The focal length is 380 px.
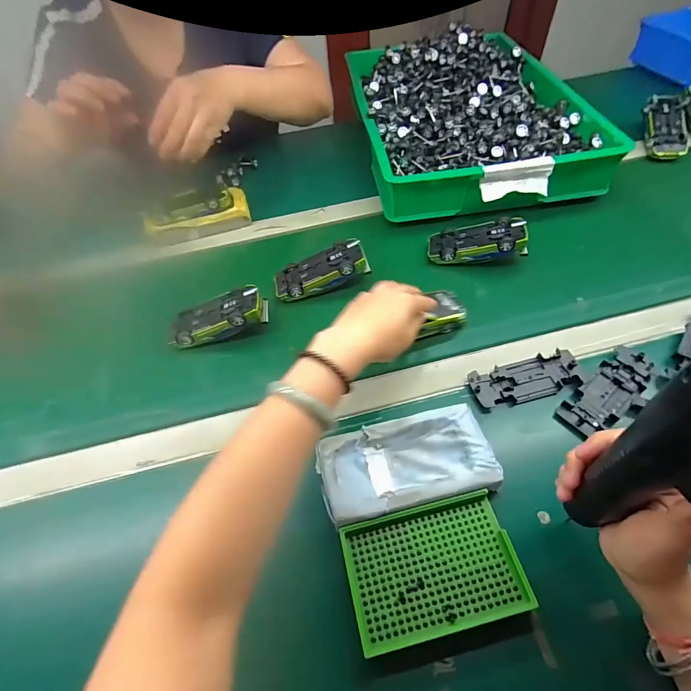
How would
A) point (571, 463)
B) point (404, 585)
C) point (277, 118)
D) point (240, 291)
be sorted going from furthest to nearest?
point (277, 118) → point (240, 291) → point (404, 585) → point (571, 463)

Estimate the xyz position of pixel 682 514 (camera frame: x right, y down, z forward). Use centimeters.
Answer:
(17.9, 9.0, 20.1)

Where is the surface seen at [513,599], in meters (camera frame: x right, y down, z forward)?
(0.134, 0.202, 0.301)

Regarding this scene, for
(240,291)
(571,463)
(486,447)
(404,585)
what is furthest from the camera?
(240,291)

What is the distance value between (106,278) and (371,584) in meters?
0.51

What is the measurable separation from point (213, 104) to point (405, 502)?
1.788ft

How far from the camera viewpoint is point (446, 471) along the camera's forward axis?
0.35 metres

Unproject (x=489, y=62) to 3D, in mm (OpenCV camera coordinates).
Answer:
(283, -556, 743)

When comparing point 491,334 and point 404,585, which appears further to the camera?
point 491,334

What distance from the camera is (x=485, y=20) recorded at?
141.2cm

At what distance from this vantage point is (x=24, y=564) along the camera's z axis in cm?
60.1

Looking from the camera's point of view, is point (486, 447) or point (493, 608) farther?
point (486, 447)

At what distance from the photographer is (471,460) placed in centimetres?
35.4

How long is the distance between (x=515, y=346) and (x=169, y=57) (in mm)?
762

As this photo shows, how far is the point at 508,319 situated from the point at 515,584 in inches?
12.16

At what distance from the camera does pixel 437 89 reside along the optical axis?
0.70m

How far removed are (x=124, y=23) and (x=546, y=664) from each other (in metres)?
1.02

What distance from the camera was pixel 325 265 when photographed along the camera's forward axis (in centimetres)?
51.5

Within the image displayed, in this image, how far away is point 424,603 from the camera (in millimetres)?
304

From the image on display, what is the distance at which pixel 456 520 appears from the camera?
33.8cm

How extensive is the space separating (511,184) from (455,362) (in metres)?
0.32

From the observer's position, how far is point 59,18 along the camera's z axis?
638 mm
